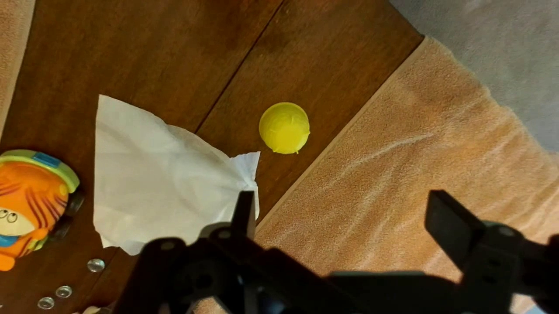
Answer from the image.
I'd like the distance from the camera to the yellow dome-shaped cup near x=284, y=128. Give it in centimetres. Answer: 34.6 centimetres.
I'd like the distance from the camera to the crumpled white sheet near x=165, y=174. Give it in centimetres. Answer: 36.3 centimetres.
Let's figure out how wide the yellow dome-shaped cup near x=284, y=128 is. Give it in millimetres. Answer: 58 millimetres.
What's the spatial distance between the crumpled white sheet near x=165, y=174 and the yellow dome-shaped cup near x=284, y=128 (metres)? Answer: 0.145 metres.
